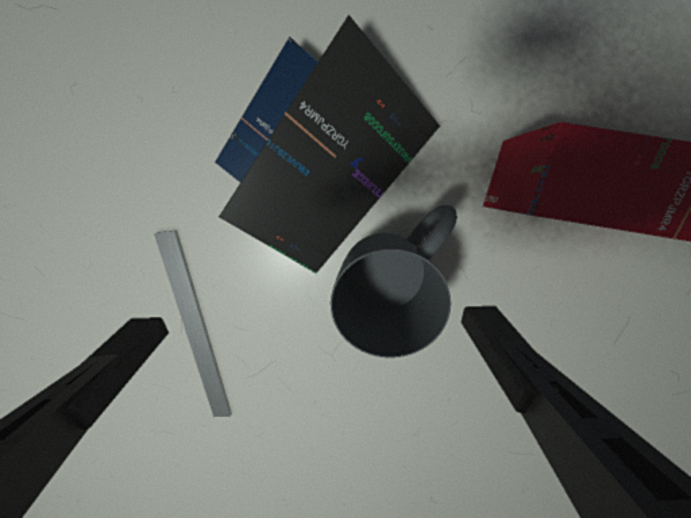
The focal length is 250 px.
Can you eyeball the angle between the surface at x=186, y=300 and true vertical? 89 deg
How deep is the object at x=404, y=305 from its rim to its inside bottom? 6.0 cm
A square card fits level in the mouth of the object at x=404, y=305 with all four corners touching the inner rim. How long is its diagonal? 6.9 cm
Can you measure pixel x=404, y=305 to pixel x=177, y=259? 19.8 cm
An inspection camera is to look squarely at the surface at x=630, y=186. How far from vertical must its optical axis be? 0 deg
